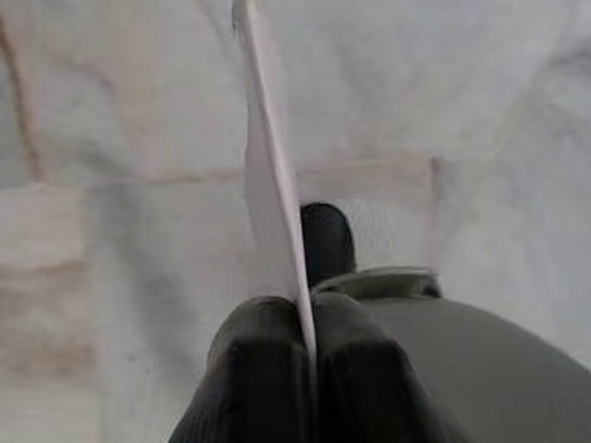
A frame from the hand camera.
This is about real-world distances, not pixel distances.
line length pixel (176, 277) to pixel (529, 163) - 0.37 m
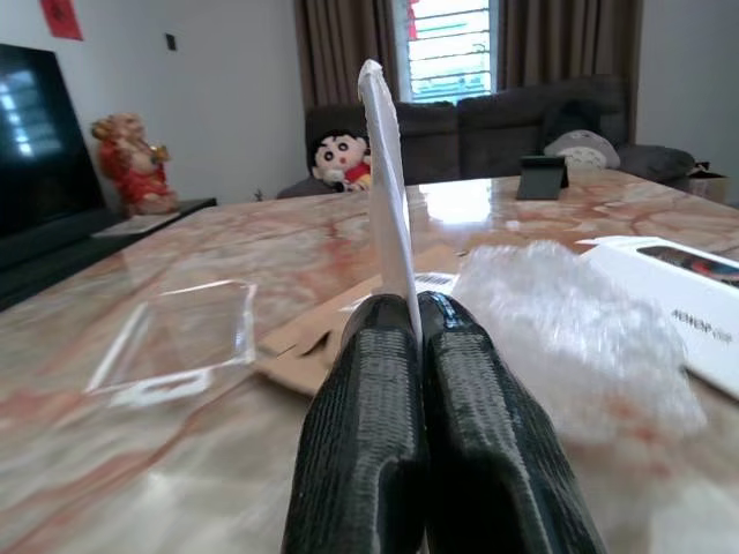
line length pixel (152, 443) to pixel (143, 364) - 0.11 m
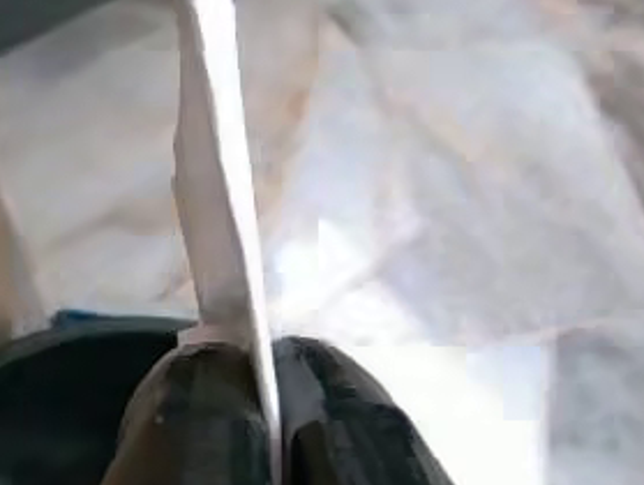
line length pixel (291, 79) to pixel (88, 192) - 0.23 m
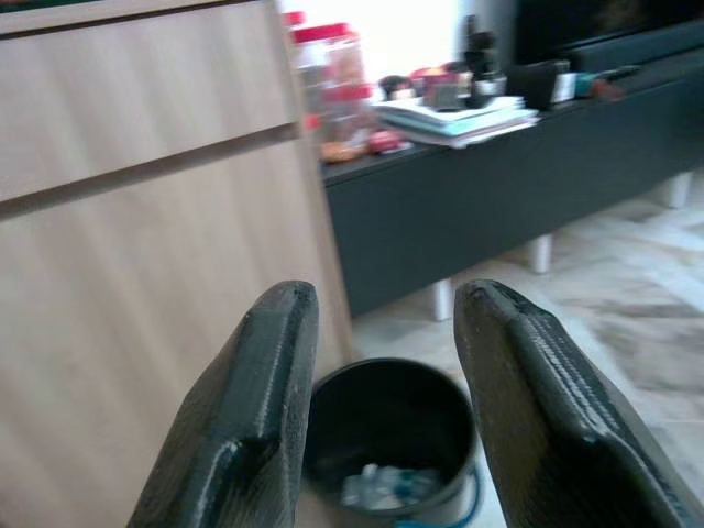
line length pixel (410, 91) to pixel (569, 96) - 0.39 m
